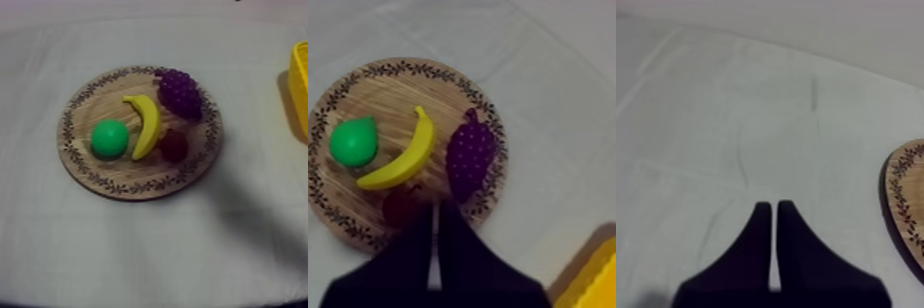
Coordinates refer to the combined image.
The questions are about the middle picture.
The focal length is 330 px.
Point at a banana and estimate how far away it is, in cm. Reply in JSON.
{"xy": [415, 159], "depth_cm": 43.8}
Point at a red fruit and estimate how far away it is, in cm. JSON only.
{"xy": [403, 206], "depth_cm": 41.6}
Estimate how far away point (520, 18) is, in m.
0.574
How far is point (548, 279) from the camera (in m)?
0.442
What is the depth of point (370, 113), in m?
0.488
